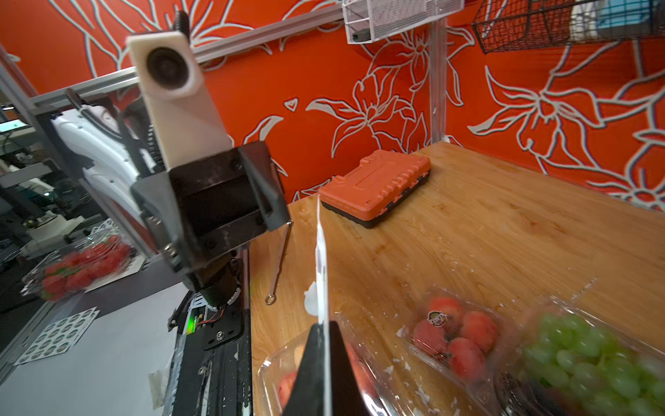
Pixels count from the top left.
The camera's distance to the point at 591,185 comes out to 0.491 meters.
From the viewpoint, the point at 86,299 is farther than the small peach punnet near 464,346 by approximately 0.338 meters.
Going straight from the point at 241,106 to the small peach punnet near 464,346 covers 0.679 meters.
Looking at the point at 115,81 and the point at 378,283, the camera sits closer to the point at 378,283.
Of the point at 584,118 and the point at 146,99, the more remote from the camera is the point at 584,118.
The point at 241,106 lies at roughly 0.645 meters from the camera.
